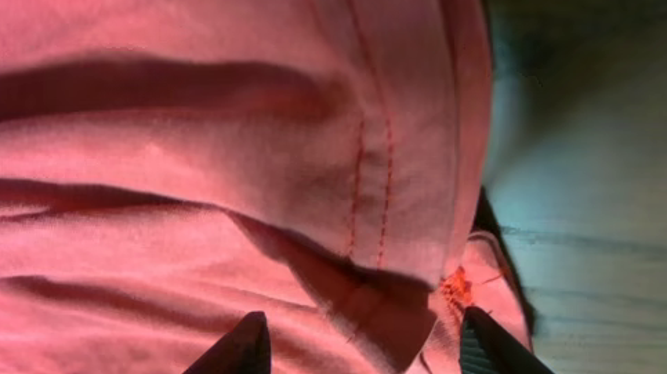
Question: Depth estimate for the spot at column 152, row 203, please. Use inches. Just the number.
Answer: 4.0

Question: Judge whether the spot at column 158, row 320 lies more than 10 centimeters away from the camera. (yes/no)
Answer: Yes

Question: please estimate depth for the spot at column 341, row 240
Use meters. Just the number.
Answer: 0.091

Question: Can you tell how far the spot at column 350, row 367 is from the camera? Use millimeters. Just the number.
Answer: 145

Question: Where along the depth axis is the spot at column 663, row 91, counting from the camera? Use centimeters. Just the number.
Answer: 7.7

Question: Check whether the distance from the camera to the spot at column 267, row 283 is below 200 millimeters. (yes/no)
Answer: Yes

